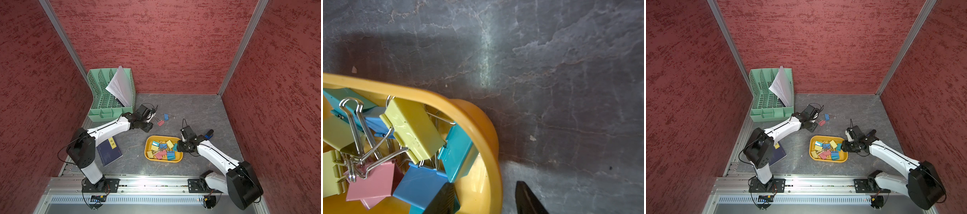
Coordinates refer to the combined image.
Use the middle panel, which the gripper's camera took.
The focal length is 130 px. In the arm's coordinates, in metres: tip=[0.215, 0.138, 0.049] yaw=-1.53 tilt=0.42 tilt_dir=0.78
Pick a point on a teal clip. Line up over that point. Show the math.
Teal clip: at (457, 154)
Spot straight below the gripper: (495, 162)
Gap right in the image ≈ -0.027 m
Gap up in the image ≈ 0.015 m
Image right, in the arm's axes = (cos(yaw), sin(yaw)) = (cos(-1.53), sin(-1.53)) = (0.041, -0.999)
Image up, in the arm's axes = (-sin(yaw), cos(yaw)) = (0.999, 0.041)
Move = gap right × image right + gap up × image up = -0.027 × (0.041, -0.999) + 0.015 × (0.999, 0.041) = (0.014, 0.028) m
Target = tip + move = (0.215, 0.138) + (0.014, 0.028) = (0.229, 0.166) m
Distance to move = √(0.014² + 0.028²) = 0.031 m
Lined up already (within 0.02 m)? 0.031 ≥ 0.02, so no
